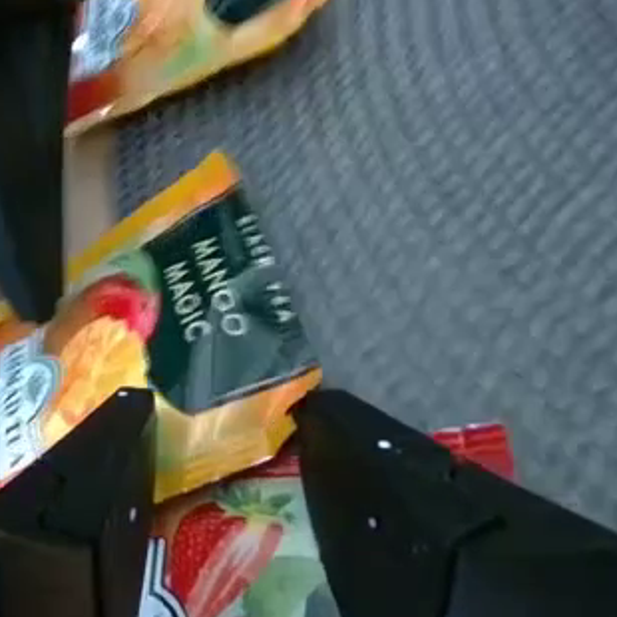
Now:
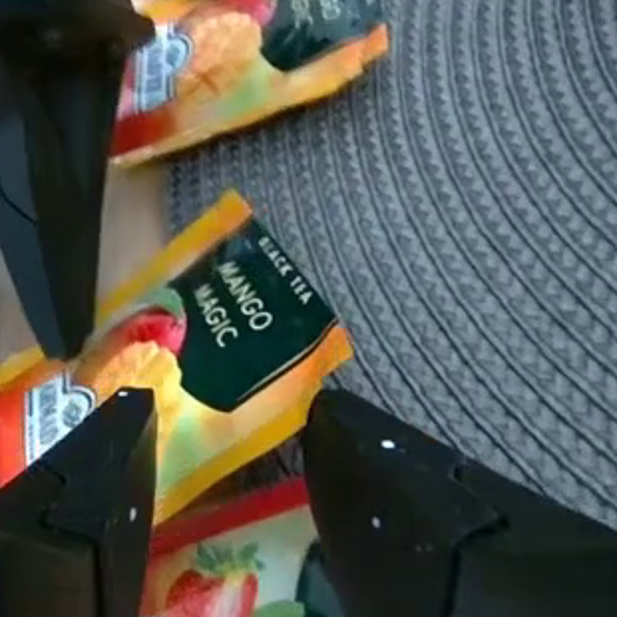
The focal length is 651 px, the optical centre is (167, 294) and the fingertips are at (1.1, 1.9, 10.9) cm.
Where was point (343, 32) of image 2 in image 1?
out of view
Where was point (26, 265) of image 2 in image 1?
out of view
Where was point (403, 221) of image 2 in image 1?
[349, 180]
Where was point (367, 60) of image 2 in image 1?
[309, 12]
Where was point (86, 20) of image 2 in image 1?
out of view
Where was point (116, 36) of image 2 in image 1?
out of view
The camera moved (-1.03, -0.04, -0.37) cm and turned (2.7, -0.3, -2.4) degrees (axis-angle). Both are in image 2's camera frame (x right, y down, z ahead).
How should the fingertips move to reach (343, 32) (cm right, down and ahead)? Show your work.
In image 1: out of view, so can't triangulate
Estimated depth ≈ 15.3 cm
Right of the camera = (x − centre x) × depth ÷ focal length = (343 − 167) × 15.3 ÷ 651 = 4.1 cm
Down from the camera = (y − centre y) × depth ÷ focal length = (32 − 294) × 15.3 ÷ 651 = -6.2 cm
From the fingertips = (right, down, depth) − fingertips = (4.1, -6.2, 15.3) − (1.1, 1.9, 10.9) = (3.0, -8.1, 4.4) cm
Between the fingers? no
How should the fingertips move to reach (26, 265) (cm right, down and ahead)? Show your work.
In image 1: out of view, so can't triangulate
Estimated depth ≈ 13.6 cm
Right of the camera = (x − centre x) × depth ÷ focal length = (26 − 167) × 13.6 ÷ 651 = -2.9 cm
Down from the camera = (y − centre y) × depth ÷ focal length = (265 − 294) × 13.6 ÷ 651 = -0.6 cm
From the fingertips = (right, down, depth) − fingertips = (-2.9, -0.6, 13.6) − (1.1, 1.9, 10.9) = (-4.0, -2.5, 2.7) cm
Between the fingers? no
